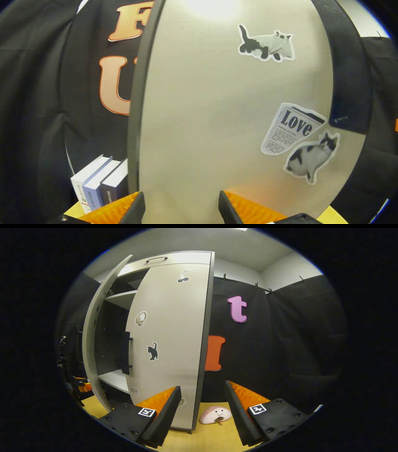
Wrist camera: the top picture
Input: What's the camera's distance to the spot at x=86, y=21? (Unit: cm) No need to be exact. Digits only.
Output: 57
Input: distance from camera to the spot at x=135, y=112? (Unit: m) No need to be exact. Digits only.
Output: 0.20
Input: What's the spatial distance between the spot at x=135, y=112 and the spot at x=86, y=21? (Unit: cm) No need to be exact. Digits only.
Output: 94
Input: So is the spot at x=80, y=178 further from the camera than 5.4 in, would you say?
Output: yes
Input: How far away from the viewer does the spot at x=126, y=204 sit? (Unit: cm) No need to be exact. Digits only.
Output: 10
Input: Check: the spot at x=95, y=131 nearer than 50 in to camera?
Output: yes
